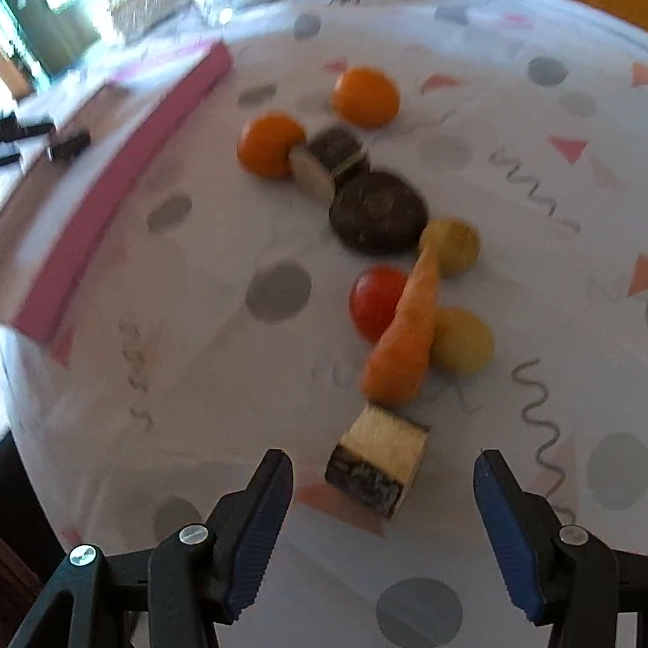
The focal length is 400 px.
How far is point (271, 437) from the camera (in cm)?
14.9
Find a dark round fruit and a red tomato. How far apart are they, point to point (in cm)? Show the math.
Dark round fruit: pixel (377, 212), depth ≈ 16.4 cm
Red tomato: pixel (374, 301), depth ≈ 14.8 cm
Gap in the image plane ≈ 4.1 cm
Depth gap = 16.4 − 14.8 = 1.6 cm
Straight-line distance = √(gap in the image plane² + depth gap²) = √(4.1² + 1.6²) = 4.4 cm
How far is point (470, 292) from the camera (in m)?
0.167
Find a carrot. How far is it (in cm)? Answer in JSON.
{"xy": [406, 333], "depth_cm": 13.1}
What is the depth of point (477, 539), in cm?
12.8
